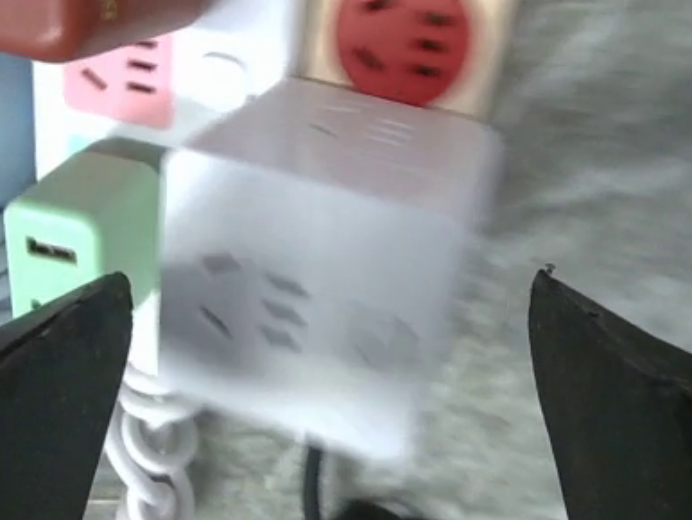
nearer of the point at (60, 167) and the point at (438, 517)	The point at (60, 167)
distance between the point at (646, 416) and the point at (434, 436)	177 millimeters
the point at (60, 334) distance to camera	116 millimeters
